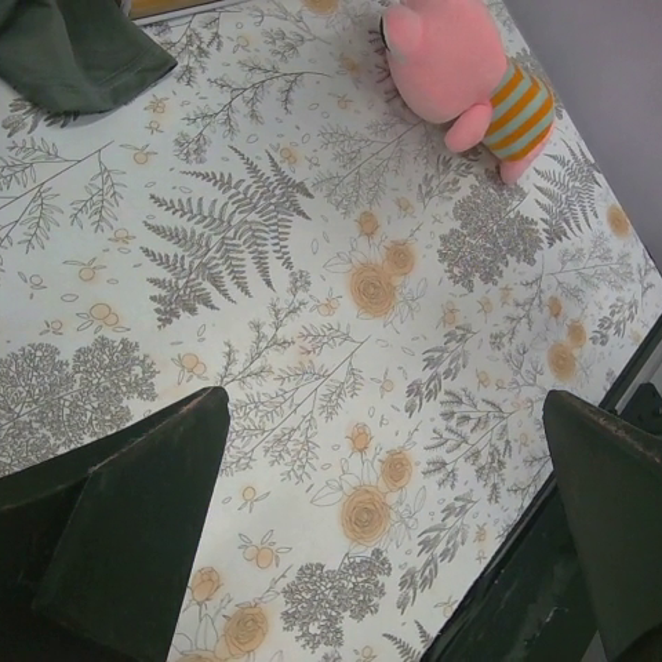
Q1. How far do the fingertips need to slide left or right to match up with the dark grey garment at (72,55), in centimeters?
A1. left 19.0 cm

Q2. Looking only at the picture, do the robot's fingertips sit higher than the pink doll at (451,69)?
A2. no

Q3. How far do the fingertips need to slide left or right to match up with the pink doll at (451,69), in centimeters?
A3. right 4.9 cm

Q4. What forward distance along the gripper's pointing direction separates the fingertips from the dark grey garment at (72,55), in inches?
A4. 9.8 in

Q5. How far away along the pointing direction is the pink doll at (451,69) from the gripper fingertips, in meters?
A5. 0.365 m

